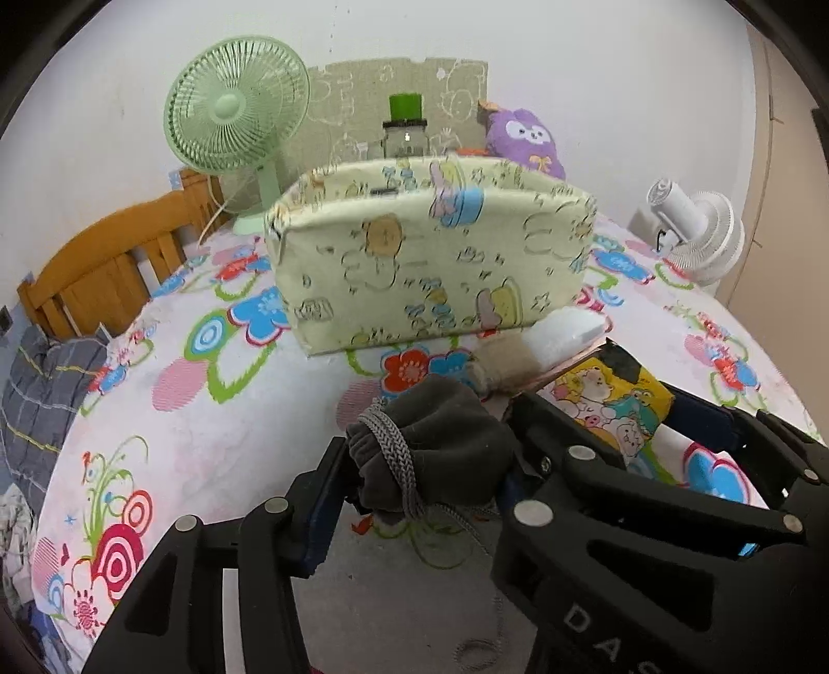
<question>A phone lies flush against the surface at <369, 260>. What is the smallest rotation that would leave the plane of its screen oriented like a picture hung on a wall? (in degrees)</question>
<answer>Around 0 degrees.</answer>
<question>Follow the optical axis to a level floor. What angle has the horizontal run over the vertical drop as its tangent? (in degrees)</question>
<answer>Around 51 degrees.</answer>
